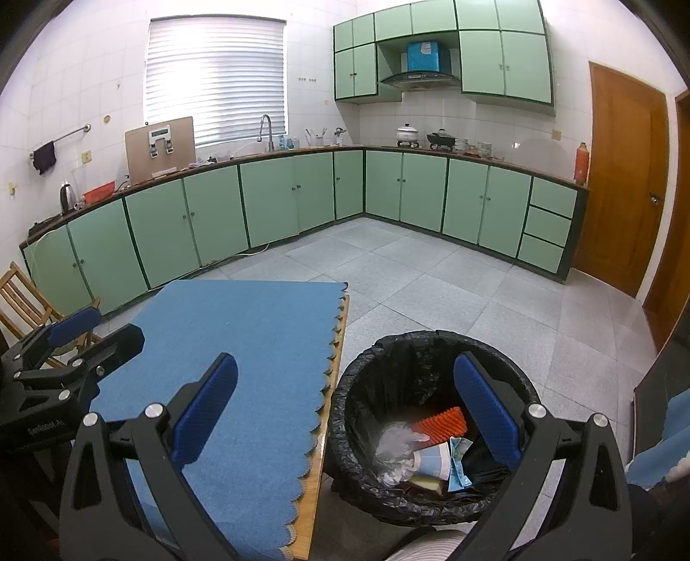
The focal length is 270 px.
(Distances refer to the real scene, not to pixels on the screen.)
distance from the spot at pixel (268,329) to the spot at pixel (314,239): 72.5 inches
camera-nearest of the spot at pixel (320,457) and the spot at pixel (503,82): the spot at pixel (320,457)
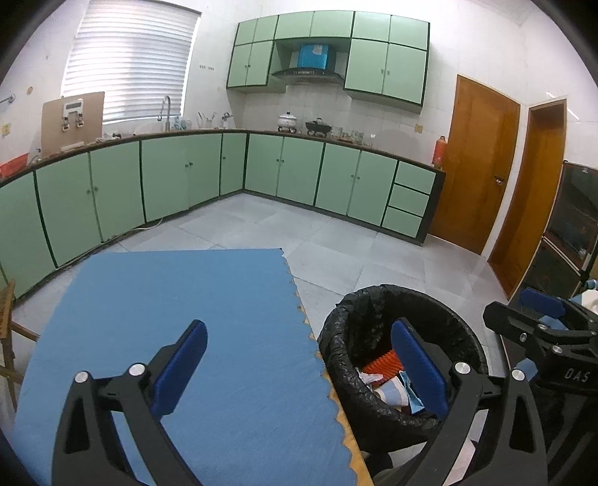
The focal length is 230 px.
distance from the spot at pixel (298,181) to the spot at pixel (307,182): 3.7 inches
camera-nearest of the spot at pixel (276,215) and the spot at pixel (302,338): the spot at pixel (302,338)
